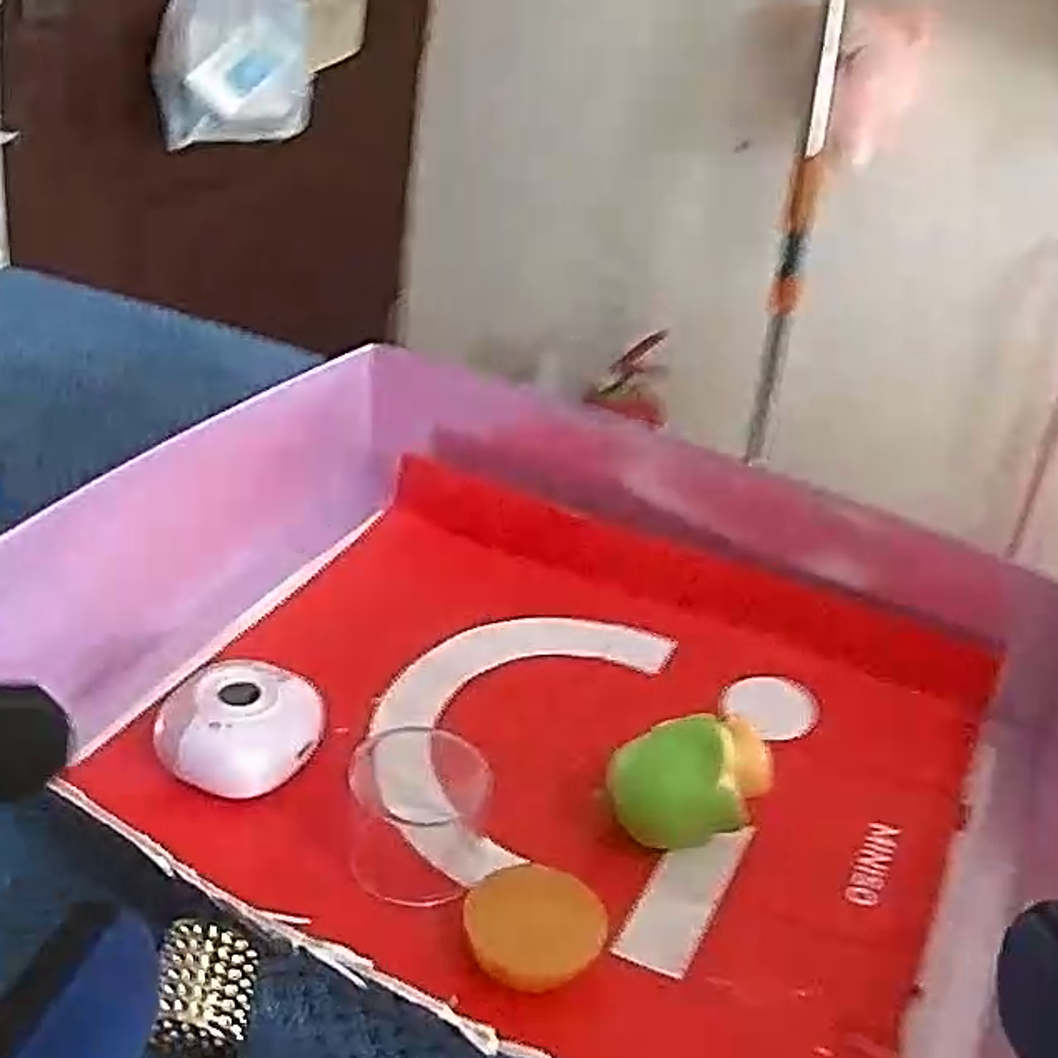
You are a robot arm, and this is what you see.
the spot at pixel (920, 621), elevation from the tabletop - 1.3 inches
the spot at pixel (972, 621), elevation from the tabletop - 1.6 inches
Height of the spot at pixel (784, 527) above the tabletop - 1.9 inches
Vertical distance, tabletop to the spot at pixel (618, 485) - 1.6 inches
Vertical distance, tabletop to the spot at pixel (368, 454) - 0.7 inches
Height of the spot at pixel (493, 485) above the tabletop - 1.1 inches
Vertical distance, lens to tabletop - 9.2 inches
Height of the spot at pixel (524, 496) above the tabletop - 1.1 inches
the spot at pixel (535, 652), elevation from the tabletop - 0.0 inches
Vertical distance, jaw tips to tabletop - 5.0 inches
